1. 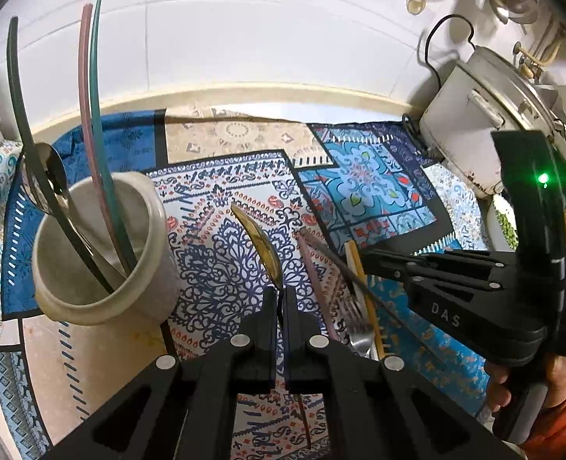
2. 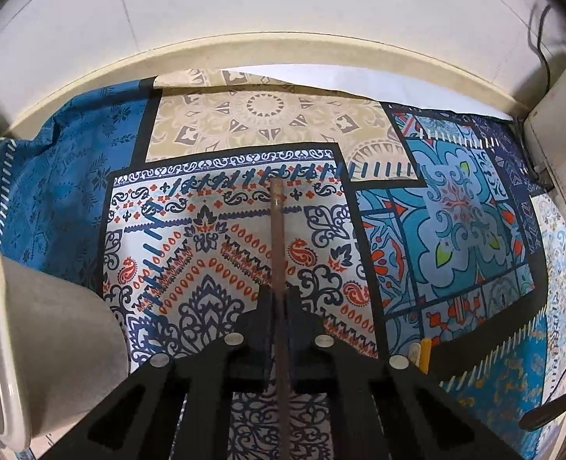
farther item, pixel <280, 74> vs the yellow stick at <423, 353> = pixel <280, 74>
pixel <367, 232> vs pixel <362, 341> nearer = pixel <362, 341>
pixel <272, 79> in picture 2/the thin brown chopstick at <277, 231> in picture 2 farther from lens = pixel <272, 79> in picture 2
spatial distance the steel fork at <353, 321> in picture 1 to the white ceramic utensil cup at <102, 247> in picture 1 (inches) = 8
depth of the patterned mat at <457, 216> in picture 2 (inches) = 6
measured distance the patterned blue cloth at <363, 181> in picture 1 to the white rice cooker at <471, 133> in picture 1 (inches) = 10
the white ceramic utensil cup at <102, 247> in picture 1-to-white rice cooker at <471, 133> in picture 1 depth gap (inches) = 7
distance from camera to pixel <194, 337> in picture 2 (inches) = 5
